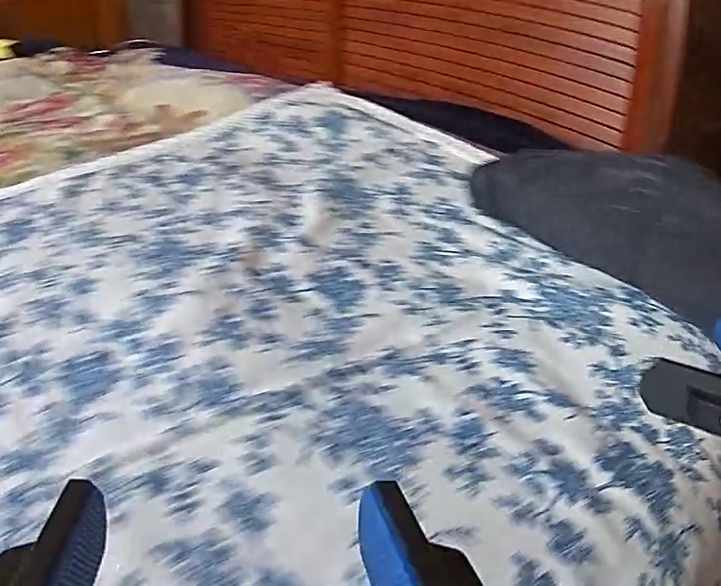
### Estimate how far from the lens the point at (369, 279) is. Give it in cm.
54 centimeters

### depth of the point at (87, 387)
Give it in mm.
380 millimeters

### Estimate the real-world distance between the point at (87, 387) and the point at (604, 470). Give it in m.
0.35 meters

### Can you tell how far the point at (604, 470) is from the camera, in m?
0.33 meters

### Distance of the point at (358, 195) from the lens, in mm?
685 millimeters

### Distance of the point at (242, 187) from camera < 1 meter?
yes

